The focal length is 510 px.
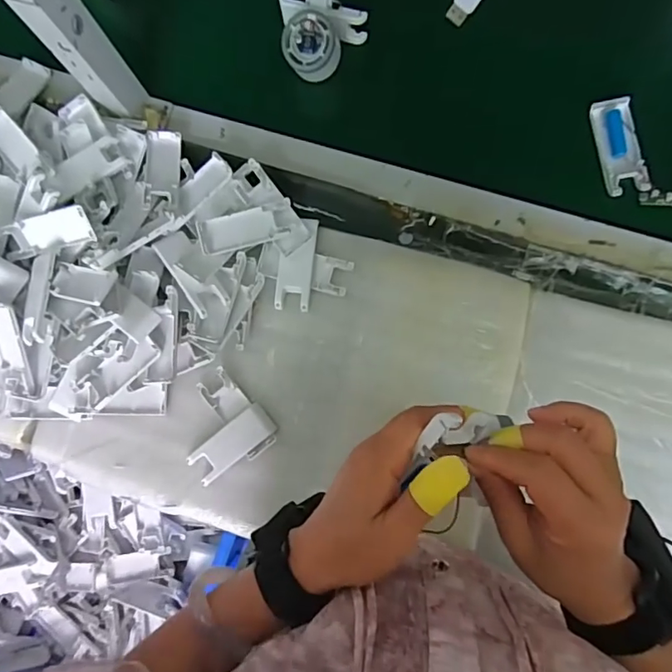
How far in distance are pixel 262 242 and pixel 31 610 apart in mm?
603

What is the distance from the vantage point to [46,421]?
572 millimetres

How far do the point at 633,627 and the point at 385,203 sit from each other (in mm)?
453

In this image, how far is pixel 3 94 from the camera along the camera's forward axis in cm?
62.1

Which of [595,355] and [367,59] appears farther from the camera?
[367,59]

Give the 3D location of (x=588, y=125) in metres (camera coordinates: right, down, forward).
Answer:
(0.273, -0.228, 0.587)

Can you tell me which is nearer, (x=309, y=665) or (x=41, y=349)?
(x=309, y=665)

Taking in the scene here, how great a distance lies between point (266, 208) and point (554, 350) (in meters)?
0.34

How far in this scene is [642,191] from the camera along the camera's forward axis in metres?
0.57

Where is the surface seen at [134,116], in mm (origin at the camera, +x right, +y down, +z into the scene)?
(-240, -259, 605)

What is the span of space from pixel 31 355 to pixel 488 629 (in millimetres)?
511

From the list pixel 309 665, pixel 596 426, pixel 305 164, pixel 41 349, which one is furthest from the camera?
pixel 305 164

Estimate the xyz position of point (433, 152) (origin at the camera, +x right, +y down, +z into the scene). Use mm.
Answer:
(110, -209, 604)

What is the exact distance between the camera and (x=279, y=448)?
558 mm

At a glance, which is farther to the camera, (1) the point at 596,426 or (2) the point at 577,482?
(1) the point at 596,426

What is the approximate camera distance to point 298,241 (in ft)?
1.85

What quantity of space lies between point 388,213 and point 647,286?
11.18 inches

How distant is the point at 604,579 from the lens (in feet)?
0.93

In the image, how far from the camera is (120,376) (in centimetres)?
53.7

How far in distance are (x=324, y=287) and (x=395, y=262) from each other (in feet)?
0.27

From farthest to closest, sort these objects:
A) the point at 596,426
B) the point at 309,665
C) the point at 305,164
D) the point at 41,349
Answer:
the point at 305,164
the point at 41,349
the point at 596,426
the point at 309,665

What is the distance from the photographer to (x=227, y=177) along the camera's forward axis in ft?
1.87

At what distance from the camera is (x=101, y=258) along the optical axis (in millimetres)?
517
